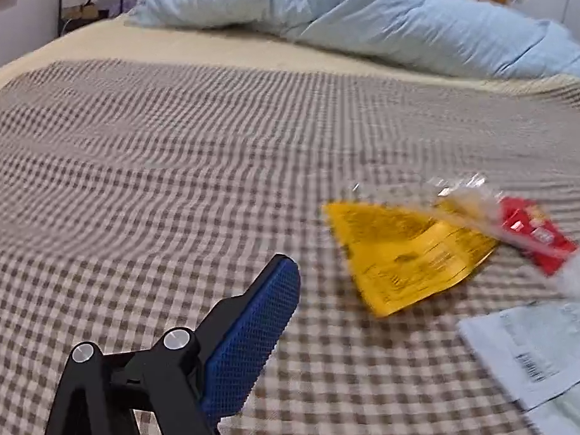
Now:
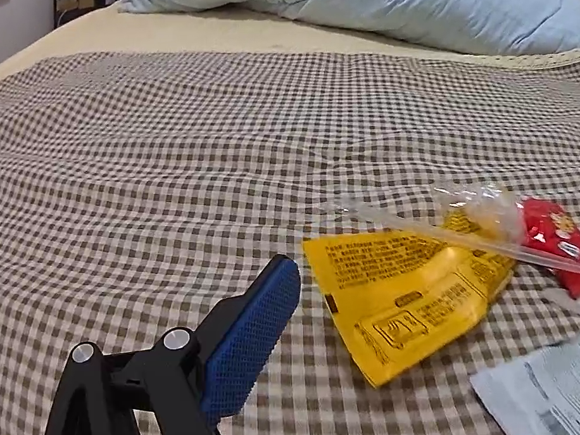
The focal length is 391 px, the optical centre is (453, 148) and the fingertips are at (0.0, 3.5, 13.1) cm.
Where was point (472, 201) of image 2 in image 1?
[458, 189]
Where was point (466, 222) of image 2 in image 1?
[453, 205]
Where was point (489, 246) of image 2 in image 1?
[473, 226]
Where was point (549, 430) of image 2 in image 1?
[523, 368]
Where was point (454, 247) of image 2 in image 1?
[443, 224]
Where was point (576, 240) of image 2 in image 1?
[548, 229]
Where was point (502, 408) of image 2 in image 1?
[483, 348]
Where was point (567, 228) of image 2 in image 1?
[540, 218]
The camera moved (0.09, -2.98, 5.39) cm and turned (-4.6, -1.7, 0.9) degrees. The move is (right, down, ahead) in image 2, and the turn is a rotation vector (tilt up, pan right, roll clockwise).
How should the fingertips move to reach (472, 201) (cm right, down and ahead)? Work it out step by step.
In image 1: (458, 189)
Lens distortion: small
Without the rotation = (458, 189) rotated by (4.6, 1.7, -0.9) degrees = (470, 157)
Parallax in y = 157 - 201 = -44 px
Pixels from centre = 157 - 148 = 9 px
Depth = (focal length * move down - pixels from centre * move ahead) / parallax = (391 * (-2.98) - 9 * 5.39) / (-44) = (-1165.18 - 48.51) / (-44) = -1213.69 / (-44) = 27.6 cm
Right of the camera = (x - centre x) * depth / focal length = (472 - 453) * 27.6 / 391 = 1.3 cm
Down from the camera = (y - centre y) * depth / focal length = (201 - 148) * 27.6 / 391 = 3.7 cm
From the fingertips = (right, down, depth) - fingertips = (1.3, 3.7, 27.6) - (0.0, 3.5, 13.1) = (1.3, 0.2, 14.5) cm
Is that point where the fingertips would close? no
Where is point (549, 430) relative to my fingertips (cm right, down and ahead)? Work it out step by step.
In image 1: (523, 368)
Lens distortion: too large to triangulate
Depth: about 15.9 cm
Right of the camera: about 5.0 cm
Down from the camera: about 14.6 cm
From the fingertips = (right, down, depth) - fingertips = (5.0, 14.6, 15.9) - (0.0, 3.5, 13.1) = (5.0, 11.1, 2.8) cm
Is that point where the fingertips would close? no
